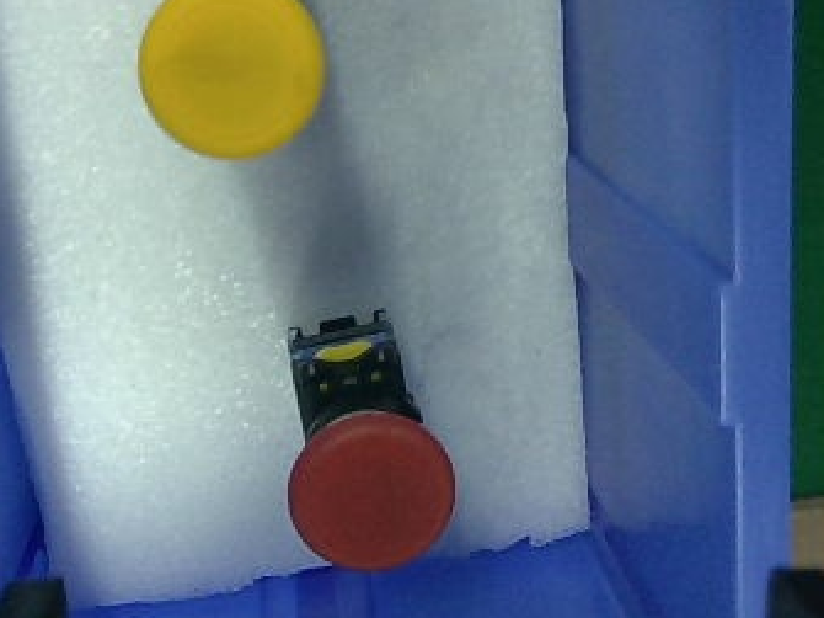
Operator: If I'm facing the camera, should I look to my right or left of the yellow button at column 232, row 50 to find the red cap at column 375, row 476?
Robot: left
Operator: To push the yellow button at column 232, row 50 closer to the red cap at column 375, row 476, which way in the camera image should the gripper shove it, left or right?
Robot: right
